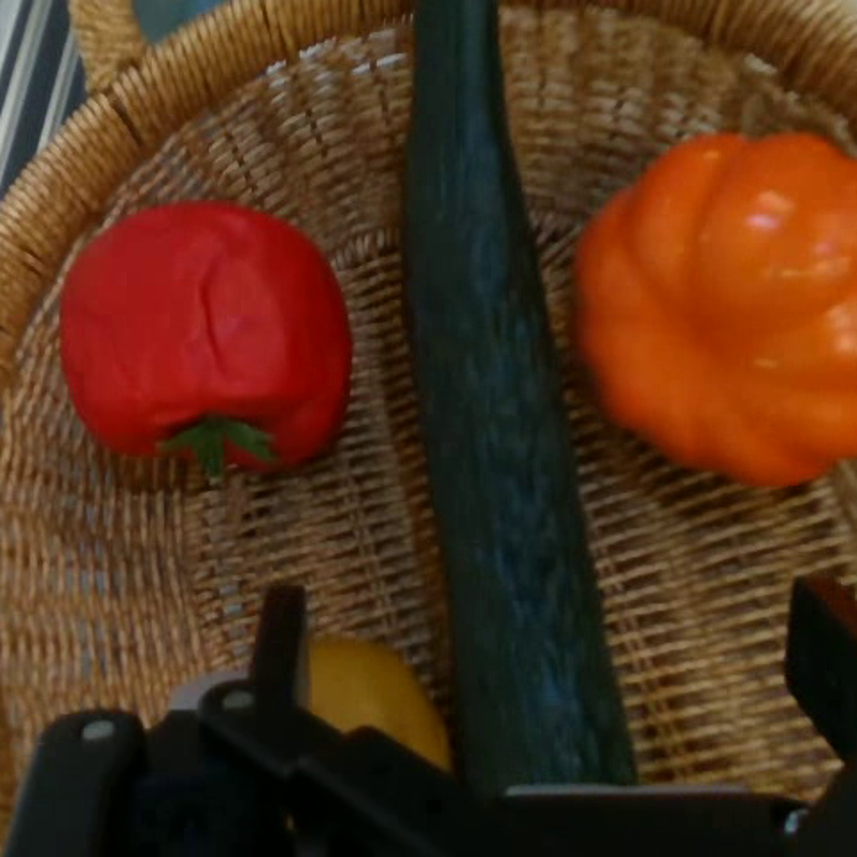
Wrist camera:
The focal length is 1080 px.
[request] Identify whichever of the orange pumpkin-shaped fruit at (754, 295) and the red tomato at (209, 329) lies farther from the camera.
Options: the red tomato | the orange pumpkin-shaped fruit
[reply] the red tomato
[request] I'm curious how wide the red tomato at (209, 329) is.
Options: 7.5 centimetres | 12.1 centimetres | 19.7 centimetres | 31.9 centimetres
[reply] 7.5 centimetres
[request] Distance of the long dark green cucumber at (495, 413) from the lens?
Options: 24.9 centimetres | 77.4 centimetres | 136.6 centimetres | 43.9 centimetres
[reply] 24.9 centimetres
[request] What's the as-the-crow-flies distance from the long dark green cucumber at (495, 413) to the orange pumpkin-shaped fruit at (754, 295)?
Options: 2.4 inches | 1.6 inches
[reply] 2.4 inches
